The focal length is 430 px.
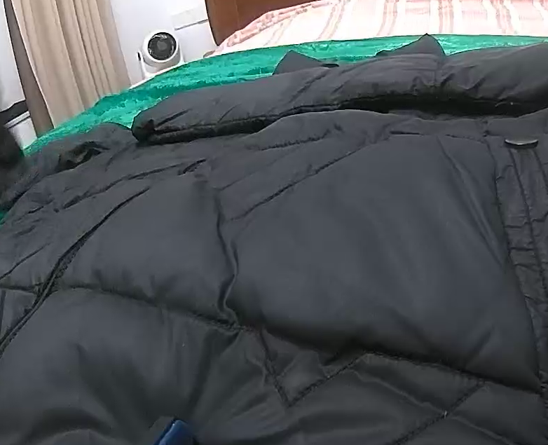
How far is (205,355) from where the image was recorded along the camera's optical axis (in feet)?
0.424

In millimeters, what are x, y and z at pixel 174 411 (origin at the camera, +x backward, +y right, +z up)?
(-121, -32, -55)

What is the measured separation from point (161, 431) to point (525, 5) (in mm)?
1672

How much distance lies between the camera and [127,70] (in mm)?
2648

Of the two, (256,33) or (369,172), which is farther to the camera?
(256,33)

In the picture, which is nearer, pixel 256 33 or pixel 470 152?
pixel 470 152

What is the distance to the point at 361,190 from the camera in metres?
0.149

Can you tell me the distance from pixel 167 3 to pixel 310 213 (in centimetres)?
259.0

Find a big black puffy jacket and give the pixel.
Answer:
[354, 305]

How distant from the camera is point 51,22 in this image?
2142 mm

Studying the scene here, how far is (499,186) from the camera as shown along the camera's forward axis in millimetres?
132

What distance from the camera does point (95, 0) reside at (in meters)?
2.376

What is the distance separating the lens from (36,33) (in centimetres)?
209.1

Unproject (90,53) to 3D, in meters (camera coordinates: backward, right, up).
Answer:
(-2.447, -1.203, 1.079)

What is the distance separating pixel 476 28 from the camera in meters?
1.158

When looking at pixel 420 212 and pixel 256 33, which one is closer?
pixel 420 212

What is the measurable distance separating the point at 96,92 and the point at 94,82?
0.228 ft

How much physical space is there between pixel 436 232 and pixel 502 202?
2.6 cm
